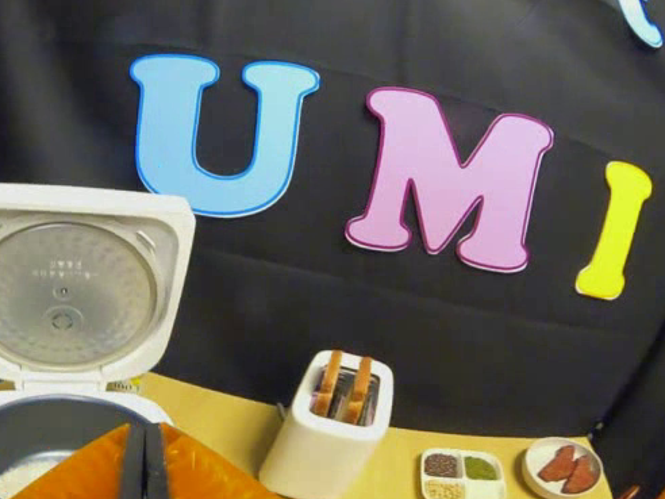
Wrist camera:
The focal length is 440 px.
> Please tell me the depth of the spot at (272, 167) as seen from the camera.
The spot at (272, 167) sits about 699 millimeters away.
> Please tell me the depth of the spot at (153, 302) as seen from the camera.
The spot at (153, 302) sits about 406 millimeters away.
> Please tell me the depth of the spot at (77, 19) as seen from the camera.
The spot at (77, 19) sits about 620 millimeters away.
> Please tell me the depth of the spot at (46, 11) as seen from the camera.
The spot at (46, 11) sits about 605 millimeters away.
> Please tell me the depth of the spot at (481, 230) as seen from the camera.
The spot at (481, 230) sits about 733 millimeters away.
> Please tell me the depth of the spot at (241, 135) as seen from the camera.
The spot at (241, 135) sits about 688 millimeters away.
